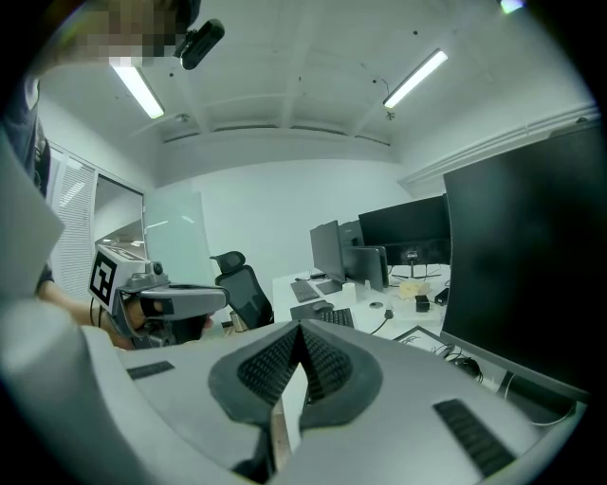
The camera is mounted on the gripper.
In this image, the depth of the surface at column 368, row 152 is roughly 106 inches.
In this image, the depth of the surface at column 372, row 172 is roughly 103 inches.
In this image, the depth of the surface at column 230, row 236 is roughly 77 inches.
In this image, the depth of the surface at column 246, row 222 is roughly 79 inches.
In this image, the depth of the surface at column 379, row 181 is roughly 103 inches.
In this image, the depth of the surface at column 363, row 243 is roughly 38 inches.
